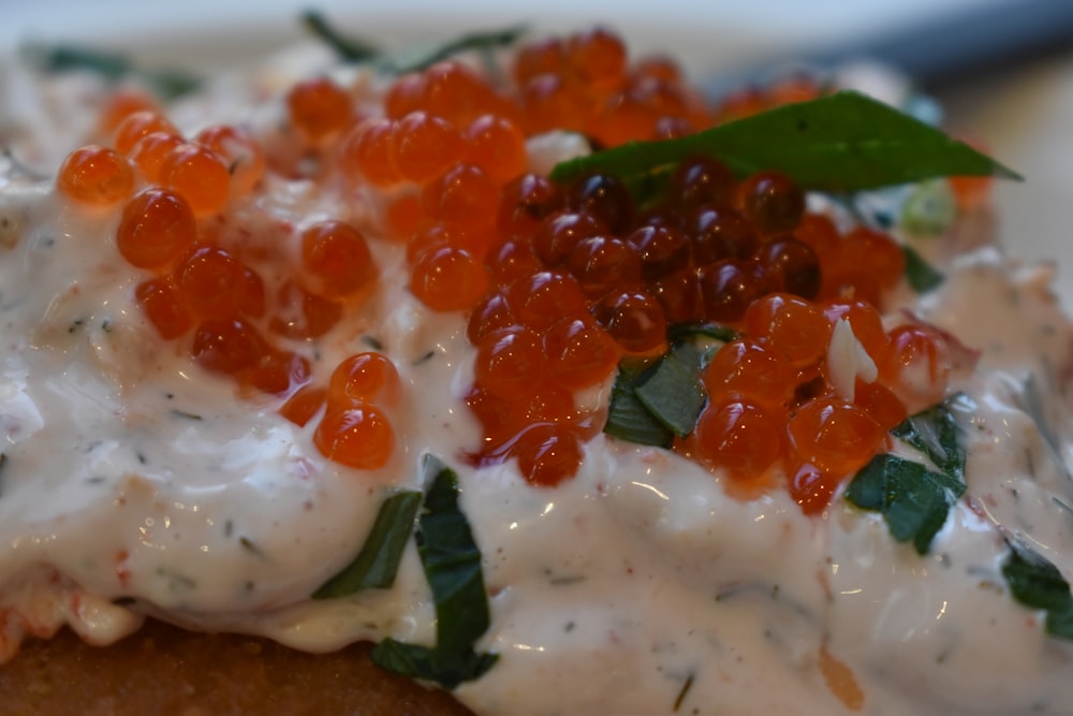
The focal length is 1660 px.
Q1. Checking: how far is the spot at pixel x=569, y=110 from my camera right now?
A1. 0.115 meters

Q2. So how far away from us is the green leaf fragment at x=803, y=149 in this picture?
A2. 0.109 meters

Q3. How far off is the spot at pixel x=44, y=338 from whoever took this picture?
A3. 0.098 meters

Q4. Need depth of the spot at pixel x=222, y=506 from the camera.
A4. 0.093 meters

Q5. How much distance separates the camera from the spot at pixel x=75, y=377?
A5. 0.097 meters

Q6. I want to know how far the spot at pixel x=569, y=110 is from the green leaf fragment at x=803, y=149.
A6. 0.017 meters

